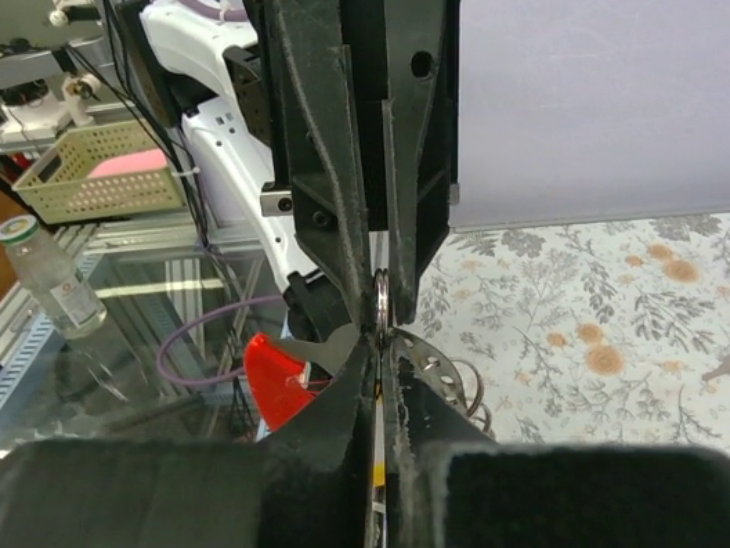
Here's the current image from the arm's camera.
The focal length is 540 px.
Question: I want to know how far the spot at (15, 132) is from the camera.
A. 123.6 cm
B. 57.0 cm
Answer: A.

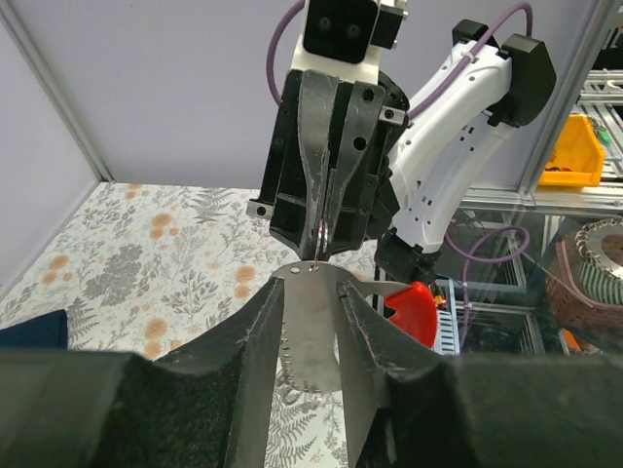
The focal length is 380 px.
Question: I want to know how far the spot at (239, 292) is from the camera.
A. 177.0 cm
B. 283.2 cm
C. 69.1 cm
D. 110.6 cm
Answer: C.

